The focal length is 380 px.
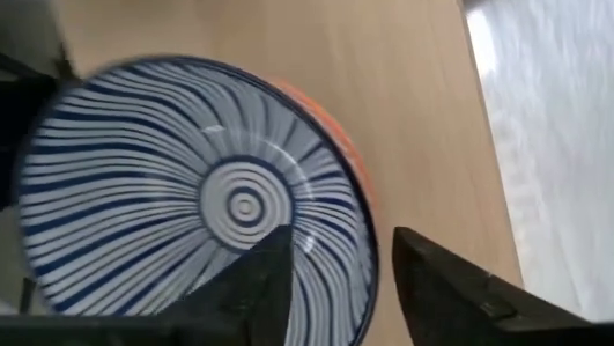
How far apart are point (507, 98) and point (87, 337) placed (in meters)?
0.317

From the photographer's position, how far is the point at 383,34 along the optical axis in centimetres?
17.7

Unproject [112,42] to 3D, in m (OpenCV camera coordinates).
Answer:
(-0.102, -0.069, 0.197)

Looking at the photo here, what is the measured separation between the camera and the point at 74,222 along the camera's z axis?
0.133 metres

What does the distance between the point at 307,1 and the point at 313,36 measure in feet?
0.055

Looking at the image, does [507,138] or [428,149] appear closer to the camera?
[428,149]

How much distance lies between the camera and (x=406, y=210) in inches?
7.34

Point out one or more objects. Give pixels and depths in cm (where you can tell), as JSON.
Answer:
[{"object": "light-wood shelf board", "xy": [398, 105], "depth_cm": 18.0}, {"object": "dark blue striped ceramic bowl", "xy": [195, 211]}]

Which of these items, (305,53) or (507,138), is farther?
(507,138)

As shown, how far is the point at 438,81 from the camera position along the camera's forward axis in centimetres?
17.5

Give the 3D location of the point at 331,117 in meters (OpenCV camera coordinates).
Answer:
(0.012, -0.027, 0.186)

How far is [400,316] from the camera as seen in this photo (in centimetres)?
19.2

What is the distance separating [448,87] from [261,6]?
0.319ft

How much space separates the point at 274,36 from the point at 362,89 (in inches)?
1.98

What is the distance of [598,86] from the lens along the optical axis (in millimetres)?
275

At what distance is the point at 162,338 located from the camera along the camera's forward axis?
0.111 ft

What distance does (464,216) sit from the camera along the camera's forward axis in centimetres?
18.2

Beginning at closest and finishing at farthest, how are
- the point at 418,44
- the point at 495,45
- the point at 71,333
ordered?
the point at 71,333 → the point at 418,44 → the point at 495,45
